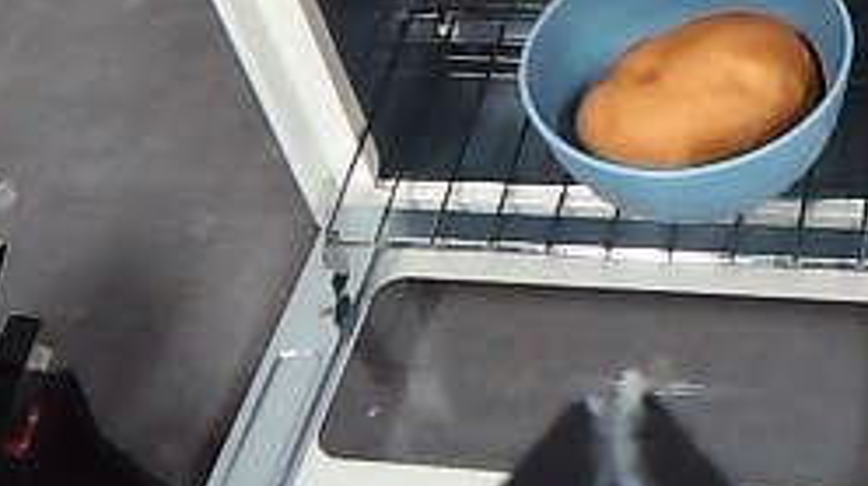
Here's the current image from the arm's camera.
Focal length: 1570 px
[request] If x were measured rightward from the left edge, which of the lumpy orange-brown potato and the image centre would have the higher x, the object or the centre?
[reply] The object.
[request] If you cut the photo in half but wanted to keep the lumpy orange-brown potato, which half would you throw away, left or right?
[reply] Left.
